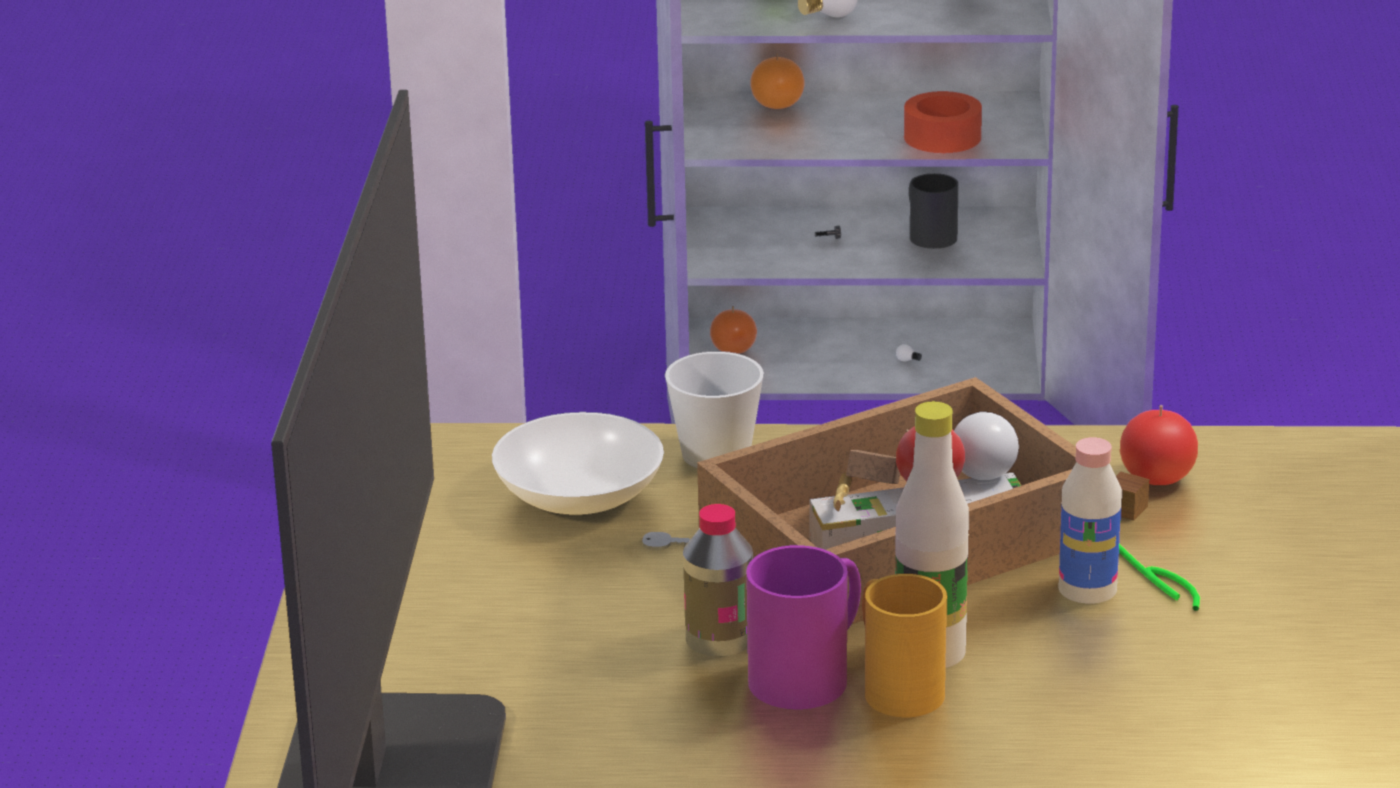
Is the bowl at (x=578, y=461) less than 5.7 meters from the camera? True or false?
true
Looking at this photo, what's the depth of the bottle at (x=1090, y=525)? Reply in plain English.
Estimated at 2.80 meters.
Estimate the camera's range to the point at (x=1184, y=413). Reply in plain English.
Depth: 4.73 meters.
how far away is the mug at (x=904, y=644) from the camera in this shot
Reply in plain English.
Looks like 2.65 meters.
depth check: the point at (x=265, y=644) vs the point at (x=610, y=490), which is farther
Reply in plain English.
the point at (x=265, y=644)
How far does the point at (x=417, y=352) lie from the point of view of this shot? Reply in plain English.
Maybe 2.72 meters.
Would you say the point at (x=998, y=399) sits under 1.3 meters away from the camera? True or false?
false
